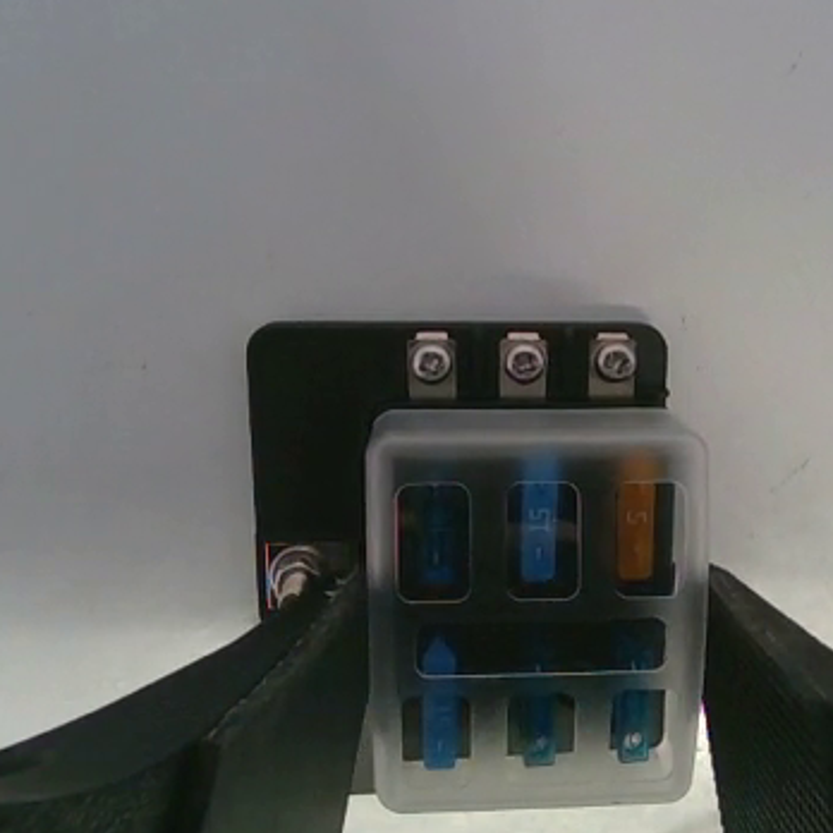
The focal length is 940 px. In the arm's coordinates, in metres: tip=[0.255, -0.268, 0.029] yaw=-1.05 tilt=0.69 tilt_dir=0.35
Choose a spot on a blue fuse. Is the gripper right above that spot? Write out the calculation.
Blue fuse: pixel (441, 704)
Going straight down, the gripper lands at: (495, 580)
Offset right in the picture ~ -0.009 m
Offset up in the picture ~ -0.016 m
Picture right, in the arm's axes = (cos(yaw), sin(yaw)) = (cos(-1.05), sin(-1.05)) = (0.498, -0.867)
Picture up, in the arm's axes = (-sin(yaw), cos(yaw)) = (0.867, 0.498)
Move = offset right * picture right + offset up * picture up = -0.009 * (0.498, -0.867) + (-0.016) * (0.867, 0.498) = (-0.018, 0.000) m
New position = tip + move = (0.255, -0.268) + (-0.018, 0.000) = (0.237, -0.268) m
Distance to move = sqrt((-0.018)**2 + 0.000**2) = 0.018 m
Lined up (within 0.02 m)? 0.018 < 0.02, so yes
